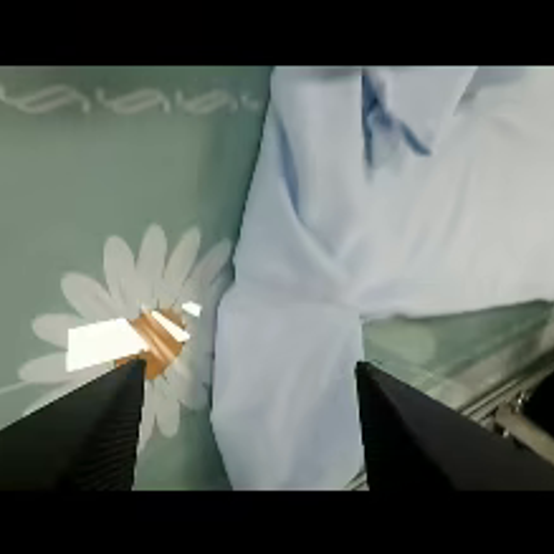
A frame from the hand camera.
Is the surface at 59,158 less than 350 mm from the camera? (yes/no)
yes
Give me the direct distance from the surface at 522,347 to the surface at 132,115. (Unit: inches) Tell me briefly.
The estimated distance from the surface at 132,115 to the surface at 522,347 is 20.9 in.
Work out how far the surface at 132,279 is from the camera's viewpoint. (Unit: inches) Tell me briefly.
The z-distance from the camera to the surface at 132,279 is 9.8 in.
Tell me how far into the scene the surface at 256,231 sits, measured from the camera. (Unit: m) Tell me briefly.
Measured from the camera, the surface at 256,231 is 0.286 m away.
